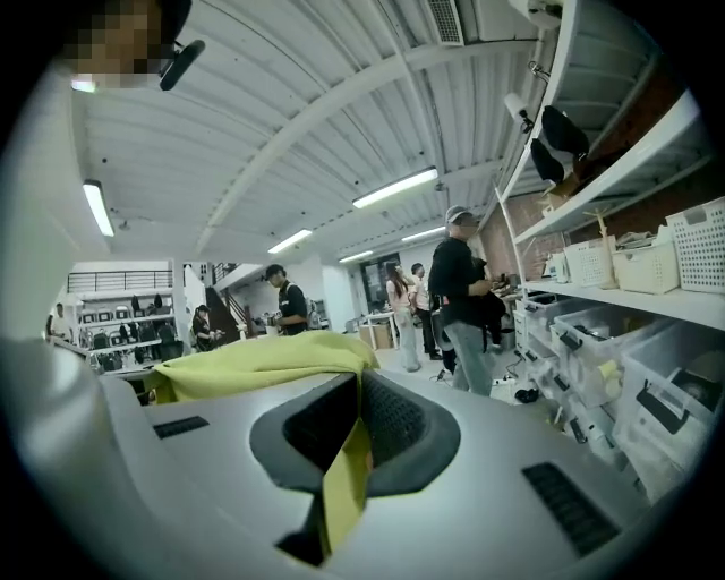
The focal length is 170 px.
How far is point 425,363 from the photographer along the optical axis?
2.416 meters

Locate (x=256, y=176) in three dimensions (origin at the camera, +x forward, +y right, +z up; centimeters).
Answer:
(156.4, -118.2, 124.3)

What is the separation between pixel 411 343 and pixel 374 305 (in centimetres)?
163.3

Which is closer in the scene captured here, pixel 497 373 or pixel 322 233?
pixel 497 373

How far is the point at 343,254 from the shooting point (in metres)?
5.434

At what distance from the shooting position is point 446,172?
237.2 centimetres

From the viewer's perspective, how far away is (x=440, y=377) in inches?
73.96

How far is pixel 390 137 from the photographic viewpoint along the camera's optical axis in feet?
5.306

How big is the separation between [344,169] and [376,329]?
2951mm

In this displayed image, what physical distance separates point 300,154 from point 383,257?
398.6 centimetres

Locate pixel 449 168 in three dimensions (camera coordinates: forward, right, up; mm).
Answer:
(2252, 1407, 1889)

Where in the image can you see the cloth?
[266, 363]

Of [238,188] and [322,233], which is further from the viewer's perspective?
[322,233]

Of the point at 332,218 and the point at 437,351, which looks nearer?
the point at 437,351

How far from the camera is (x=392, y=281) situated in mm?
2341

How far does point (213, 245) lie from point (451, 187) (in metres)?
5.162

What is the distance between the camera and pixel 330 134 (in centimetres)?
146.0

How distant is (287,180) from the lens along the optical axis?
2.025m
